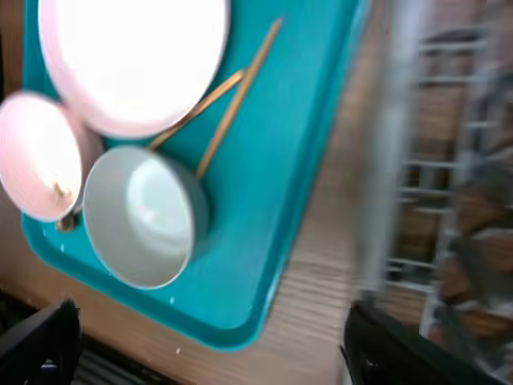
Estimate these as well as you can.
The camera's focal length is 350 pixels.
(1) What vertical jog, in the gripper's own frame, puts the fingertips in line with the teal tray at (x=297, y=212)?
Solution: 5.6 cm down
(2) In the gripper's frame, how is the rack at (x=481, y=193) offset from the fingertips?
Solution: 17.9 cm right; 2.5 cm down; 13.7 cm forward
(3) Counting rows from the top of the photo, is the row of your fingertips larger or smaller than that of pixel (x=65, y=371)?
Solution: smaller
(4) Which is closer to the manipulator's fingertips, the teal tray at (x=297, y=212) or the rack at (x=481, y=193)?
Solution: the teal tray
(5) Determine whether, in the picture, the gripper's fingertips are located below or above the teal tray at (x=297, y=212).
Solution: below
